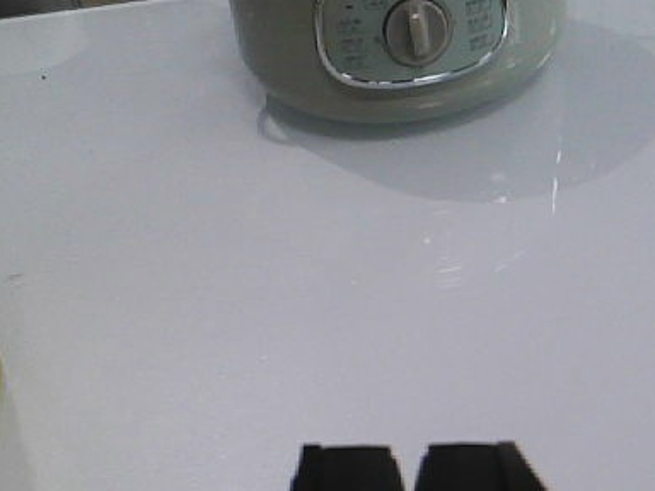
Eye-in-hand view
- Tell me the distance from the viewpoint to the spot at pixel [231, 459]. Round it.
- about 40 cm
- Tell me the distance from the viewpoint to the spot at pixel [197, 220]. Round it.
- about 55 cm
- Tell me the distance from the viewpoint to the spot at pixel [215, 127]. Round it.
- about 64 cm
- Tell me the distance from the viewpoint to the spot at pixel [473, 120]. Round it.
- about 59 cm
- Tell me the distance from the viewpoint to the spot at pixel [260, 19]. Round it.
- about 56 cm
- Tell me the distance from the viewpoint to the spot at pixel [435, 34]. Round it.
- about 52 cm
